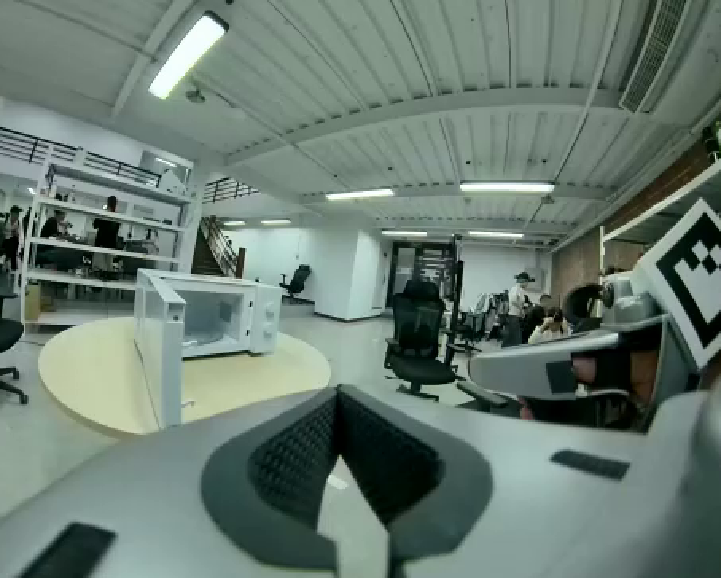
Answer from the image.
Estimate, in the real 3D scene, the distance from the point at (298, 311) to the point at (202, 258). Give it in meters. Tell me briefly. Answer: It's about 2.59 m.
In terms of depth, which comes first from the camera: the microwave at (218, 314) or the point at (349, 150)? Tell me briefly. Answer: Looks like the microwave at (218, 314).
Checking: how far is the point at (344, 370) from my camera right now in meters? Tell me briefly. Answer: Somewhere near 2.93 m.
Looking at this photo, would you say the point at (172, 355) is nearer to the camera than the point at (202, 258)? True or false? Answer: true
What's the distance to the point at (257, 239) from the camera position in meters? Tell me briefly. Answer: About 5.44 m.
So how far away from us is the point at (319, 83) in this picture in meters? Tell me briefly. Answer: Roughly 1.80 m.
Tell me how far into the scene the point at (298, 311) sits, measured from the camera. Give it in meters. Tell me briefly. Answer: The depth is 5.42 m.
